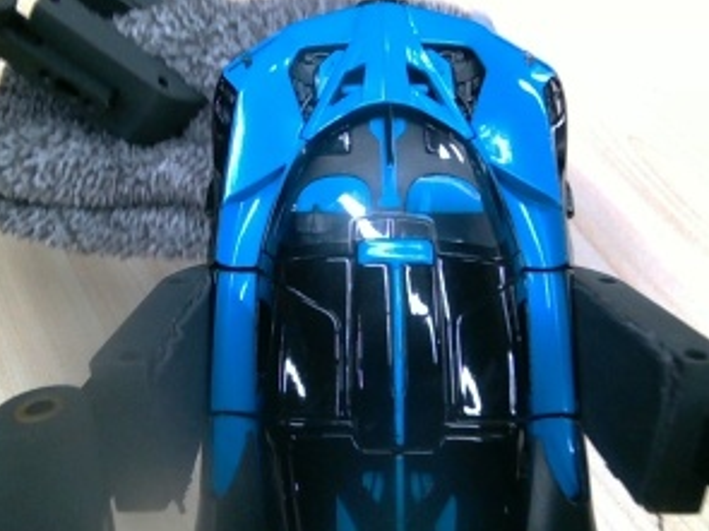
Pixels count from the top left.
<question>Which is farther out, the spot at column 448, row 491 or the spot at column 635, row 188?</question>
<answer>the spot at column 635, row 188</answer>
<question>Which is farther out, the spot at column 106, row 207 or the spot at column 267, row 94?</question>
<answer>the spot at column 106, row 207</answer>
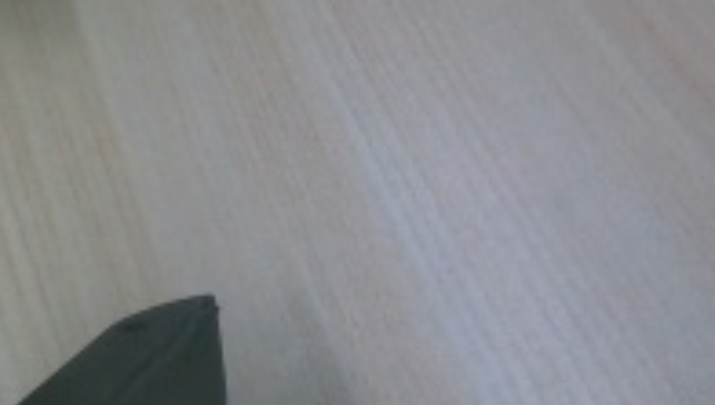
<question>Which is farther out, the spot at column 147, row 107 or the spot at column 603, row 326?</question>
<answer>the spot at column 147, row 107</answer>
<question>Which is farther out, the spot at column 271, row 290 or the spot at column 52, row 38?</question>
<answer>the spot at column 52, row 38</answer>
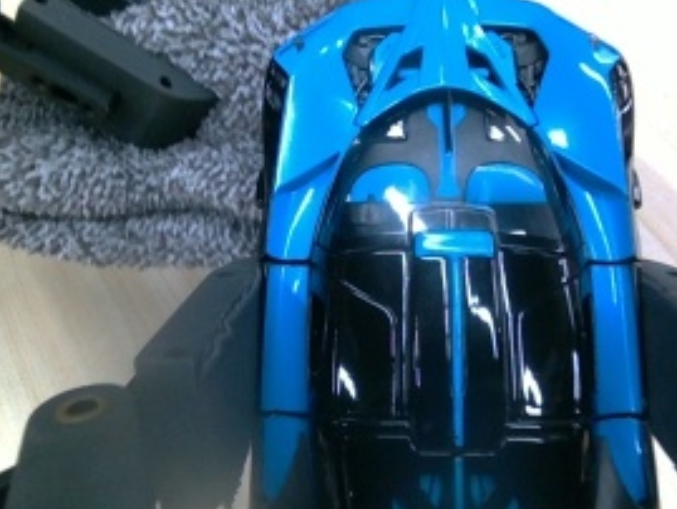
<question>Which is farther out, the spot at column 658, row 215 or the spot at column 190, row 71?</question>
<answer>the spot at column 658, row 215</answer>
